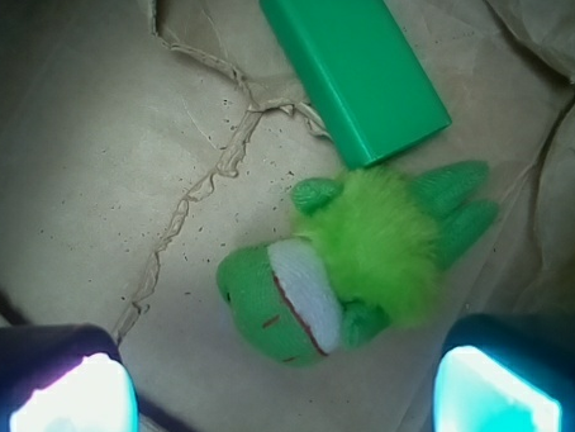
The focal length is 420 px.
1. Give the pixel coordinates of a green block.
(x=353, y=52)
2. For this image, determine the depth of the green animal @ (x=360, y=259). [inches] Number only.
4.2
